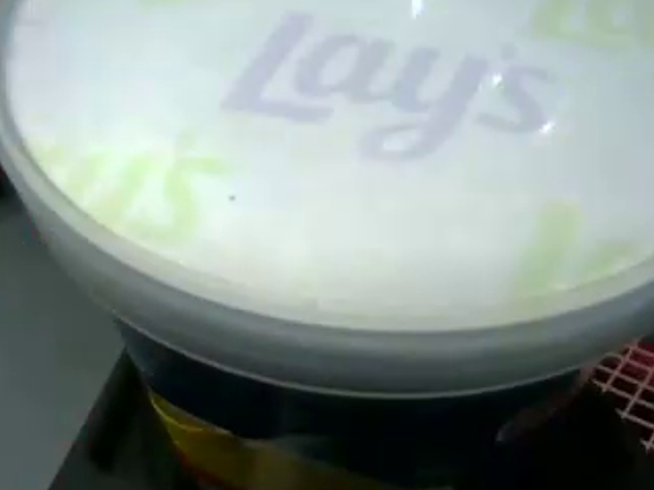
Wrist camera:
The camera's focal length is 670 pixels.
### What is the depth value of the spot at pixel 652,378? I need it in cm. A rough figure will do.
74 cm

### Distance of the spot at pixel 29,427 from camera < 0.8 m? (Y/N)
N

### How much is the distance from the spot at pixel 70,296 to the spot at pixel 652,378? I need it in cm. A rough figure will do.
122 cm

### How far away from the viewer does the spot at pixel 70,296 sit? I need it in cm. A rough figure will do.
151 cm

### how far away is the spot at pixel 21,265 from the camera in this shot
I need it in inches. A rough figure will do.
63 in

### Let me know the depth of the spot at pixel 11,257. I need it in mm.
1624 mm

